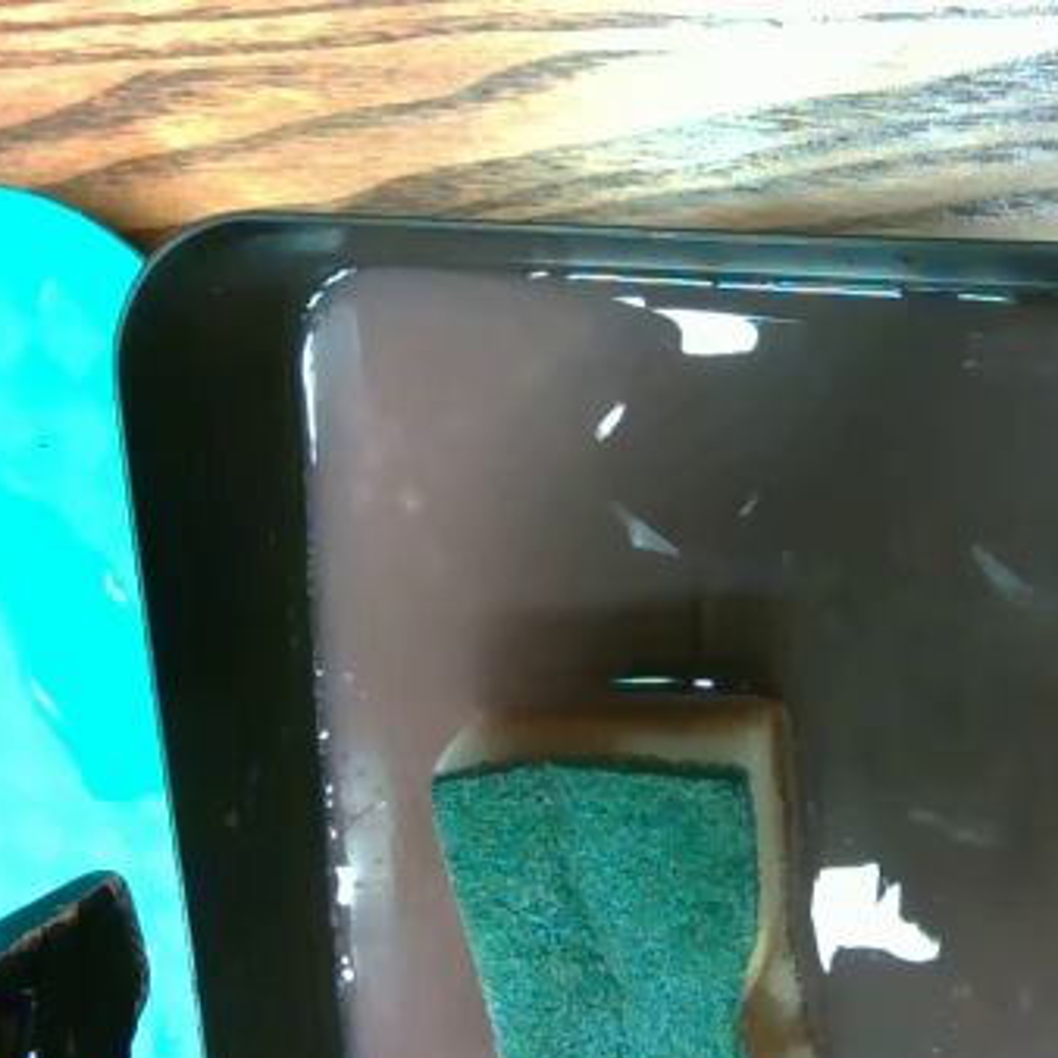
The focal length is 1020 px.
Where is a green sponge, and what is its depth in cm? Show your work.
Pixel: (602, 856)
Edges: (473, 947), (755, 941)
Apparent size = √((755 - 473)² + (947 - 941)²) = 282 px
True size ≈ 4.8 cm
Depth = focal length · true size / apparent size = 1020 · 4.8 / 282 = 17.4 cm
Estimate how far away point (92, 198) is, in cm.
18.6
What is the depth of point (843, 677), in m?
0.176
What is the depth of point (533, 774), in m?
0.159
